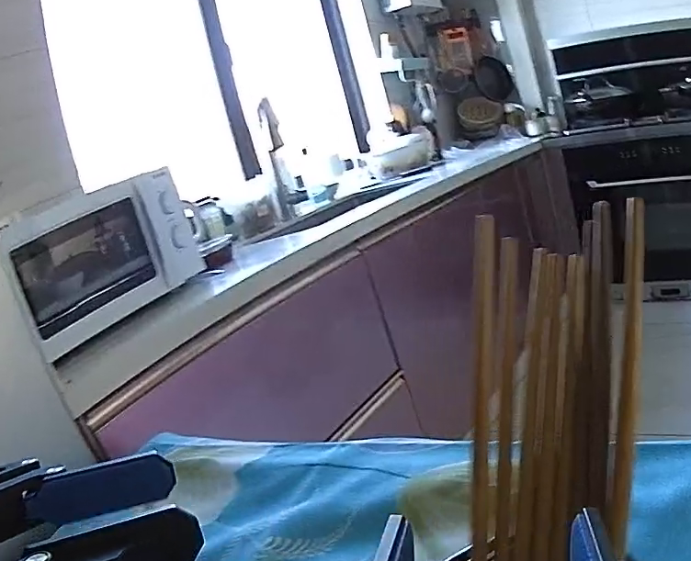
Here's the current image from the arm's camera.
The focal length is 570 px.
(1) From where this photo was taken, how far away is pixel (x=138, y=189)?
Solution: ~103 centimetres
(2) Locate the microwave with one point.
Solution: (x=109, y=253)
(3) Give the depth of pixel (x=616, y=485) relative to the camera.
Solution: ~15 centimetres
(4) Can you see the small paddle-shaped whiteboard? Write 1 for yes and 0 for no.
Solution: 0
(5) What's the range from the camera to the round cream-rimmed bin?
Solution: round cream-rimmed bin not found
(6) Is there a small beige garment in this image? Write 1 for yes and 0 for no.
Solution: 0
